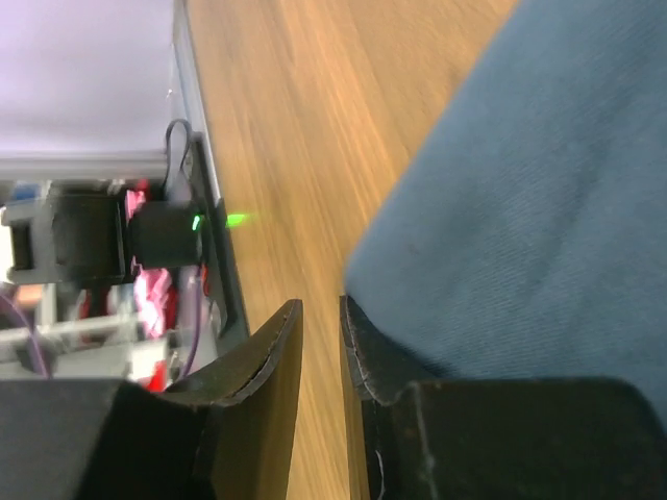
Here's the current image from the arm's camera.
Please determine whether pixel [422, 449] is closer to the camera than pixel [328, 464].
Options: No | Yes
Yes
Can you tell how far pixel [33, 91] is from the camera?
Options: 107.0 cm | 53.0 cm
53.0 cm
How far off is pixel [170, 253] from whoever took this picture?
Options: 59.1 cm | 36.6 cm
36.6 cm
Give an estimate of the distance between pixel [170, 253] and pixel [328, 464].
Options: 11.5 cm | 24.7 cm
24.7 cm
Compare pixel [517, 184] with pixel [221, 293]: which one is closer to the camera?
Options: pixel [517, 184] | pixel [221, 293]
pixel [517, 184]
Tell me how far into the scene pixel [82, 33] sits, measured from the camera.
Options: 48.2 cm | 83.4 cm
48.2 cm
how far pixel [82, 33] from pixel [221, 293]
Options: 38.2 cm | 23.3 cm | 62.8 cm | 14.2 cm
38.2 cm
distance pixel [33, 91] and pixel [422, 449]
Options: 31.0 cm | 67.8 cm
67.8 cm
